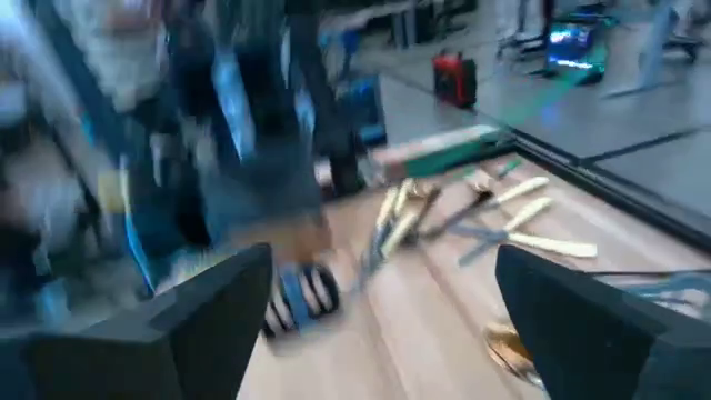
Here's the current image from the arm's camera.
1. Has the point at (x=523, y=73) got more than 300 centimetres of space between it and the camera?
yes
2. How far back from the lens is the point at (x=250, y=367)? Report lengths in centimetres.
~42.7 centimetres
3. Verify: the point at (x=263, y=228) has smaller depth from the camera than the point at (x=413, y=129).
yes
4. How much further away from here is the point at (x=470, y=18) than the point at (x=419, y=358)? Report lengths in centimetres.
~474.7 centimetres
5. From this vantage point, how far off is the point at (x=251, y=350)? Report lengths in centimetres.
~9.1 centimetres
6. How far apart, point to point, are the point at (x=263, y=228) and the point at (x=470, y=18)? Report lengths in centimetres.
~585.0 centimetres
